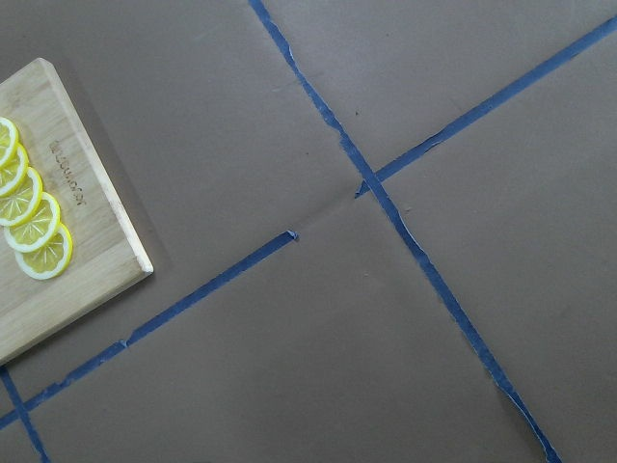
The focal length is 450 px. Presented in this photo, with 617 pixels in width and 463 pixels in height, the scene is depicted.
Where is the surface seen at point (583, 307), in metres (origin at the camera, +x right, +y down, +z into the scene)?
(0.213, 0.060, 0.346)

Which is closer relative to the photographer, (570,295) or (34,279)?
(570,295)

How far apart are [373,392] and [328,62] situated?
0.942 feet

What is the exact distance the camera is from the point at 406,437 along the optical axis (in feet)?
1.191

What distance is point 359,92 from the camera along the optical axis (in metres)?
0.389

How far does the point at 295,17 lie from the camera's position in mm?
404

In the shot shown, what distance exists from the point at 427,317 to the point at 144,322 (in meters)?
0.253

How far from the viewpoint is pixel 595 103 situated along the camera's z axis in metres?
0.354

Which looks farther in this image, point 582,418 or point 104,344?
point 104,344

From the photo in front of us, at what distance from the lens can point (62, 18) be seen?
44.9 centimetres

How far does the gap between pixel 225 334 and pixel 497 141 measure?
285 millimetres

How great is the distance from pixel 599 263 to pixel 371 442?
0.755ft

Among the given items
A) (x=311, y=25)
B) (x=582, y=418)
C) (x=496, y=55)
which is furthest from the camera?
(x=311, y=25)

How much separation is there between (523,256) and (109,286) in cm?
35.5

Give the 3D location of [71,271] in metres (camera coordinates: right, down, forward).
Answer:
(-0.218, 0.038, 0.409)

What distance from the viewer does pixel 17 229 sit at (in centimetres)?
41.3

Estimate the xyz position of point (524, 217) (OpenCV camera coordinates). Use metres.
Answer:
(0.173, -0.010, 0.358)

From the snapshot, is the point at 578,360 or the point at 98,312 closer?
the point at 578,360

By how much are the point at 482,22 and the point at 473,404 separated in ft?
1.032

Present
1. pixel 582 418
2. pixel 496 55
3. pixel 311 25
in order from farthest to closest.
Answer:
pixel 311 25, pixel 496 55, pixel 582 418

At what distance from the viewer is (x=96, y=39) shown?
17.33 inches

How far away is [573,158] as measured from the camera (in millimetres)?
354

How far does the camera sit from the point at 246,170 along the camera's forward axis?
0.403 meters
